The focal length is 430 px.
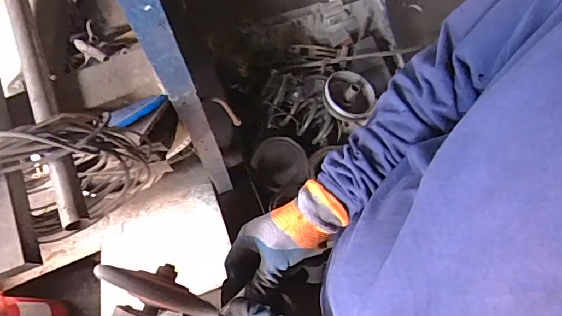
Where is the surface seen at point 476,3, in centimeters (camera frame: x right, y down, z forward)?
(18.8, -14.8, 41.5)

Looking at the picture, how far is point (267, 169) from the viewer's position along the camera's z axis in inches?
60.69

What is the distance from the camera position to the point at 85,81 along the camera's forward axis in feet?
2.481

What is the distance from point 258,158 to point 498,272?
1272mm

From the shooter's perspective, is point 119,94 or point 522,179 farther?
point 119,94

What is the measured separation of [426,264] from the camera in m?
0.333

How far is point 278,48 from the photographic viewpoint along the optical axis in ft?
5.640

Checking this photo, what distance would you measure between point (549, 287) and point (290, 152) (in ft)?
4.213

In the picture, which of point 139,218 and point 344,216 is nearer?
point 344,216

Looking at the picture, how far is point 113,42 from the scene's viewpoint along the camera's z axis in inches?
46.47

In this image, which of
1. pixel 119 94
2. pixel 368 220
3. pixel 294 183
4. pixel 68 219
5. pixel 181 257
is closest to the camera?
pixel 368 220

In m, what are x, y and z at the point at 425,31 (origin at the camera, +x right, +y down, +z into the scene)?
(0.595, -0.521, 1.780)

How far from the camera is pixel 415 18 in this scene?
6.093 feet

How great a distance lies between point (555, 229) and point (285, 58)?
1.461 m

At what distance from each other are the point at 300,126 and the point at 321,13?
1.574ft

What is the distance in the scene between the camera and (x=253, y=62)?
1606 millimetres

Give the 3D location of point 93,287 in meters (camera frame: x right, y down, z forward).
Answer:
(-0.643, 0.446, 1.484)

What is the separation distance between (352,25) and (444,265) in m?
1.586

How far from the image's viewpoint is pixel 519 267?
26.6 cm

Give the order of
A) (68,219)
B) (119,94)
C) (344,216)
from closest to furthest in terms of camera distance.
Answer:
(344,216)
(68,219)
(119,94)

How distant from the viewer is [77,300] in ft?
4.797

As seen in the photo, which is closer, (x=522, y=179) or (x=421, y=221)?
(x=522, y=179)

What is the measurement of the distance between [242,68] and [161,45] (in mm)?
980
